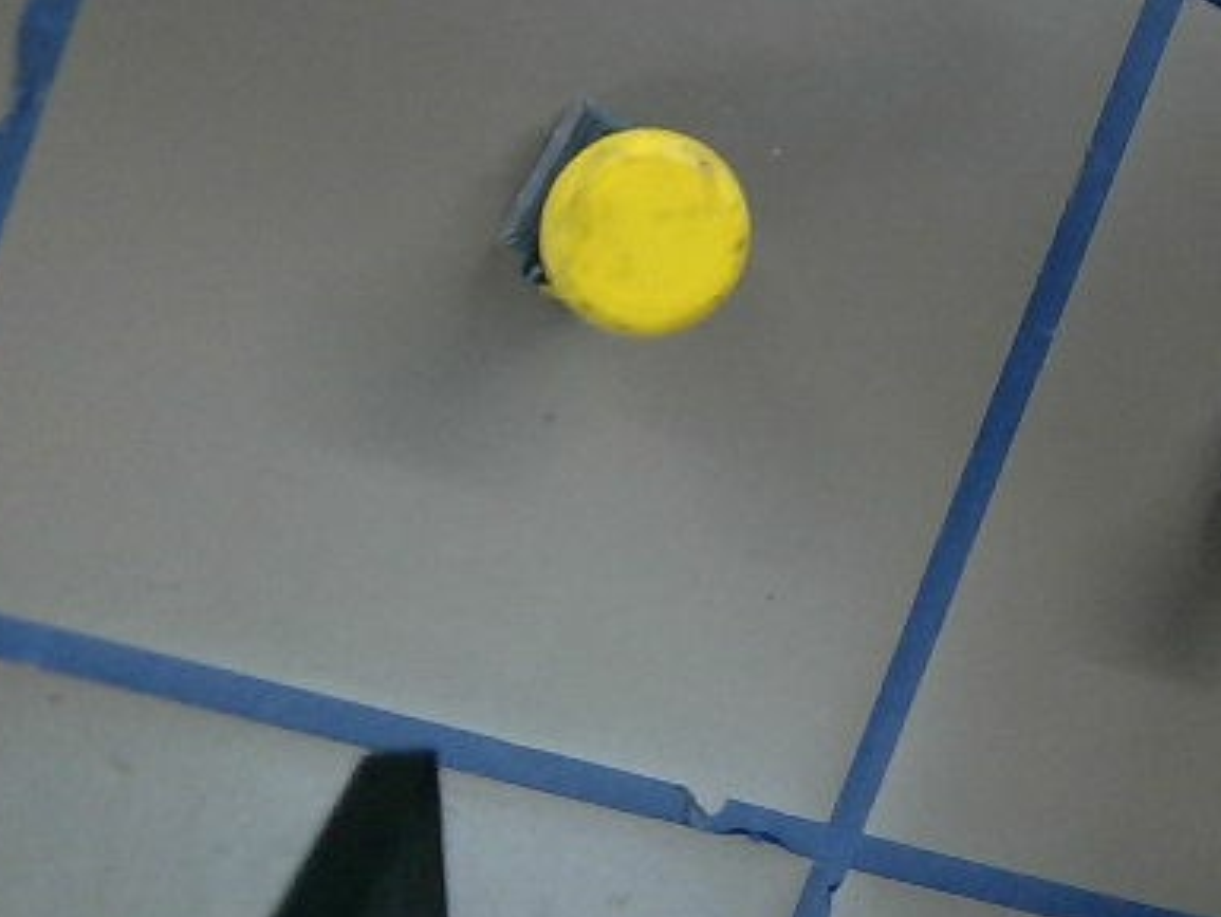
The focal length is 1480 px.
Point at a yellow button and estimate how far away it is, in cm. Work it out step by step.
Location: (648, 214)
Endpoints: (540, 231), (750, 231)
Apparent size = 750 - 540 = 210 px
Real size ~ 3.8 cm
Depth = focal length * real size / apparent size = 1480 * 3.8 / 210 = 26.8 cm
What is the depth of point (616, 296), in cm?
26.5
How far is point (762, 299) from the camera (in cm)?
35.4
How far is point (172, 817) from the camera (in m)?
0.33
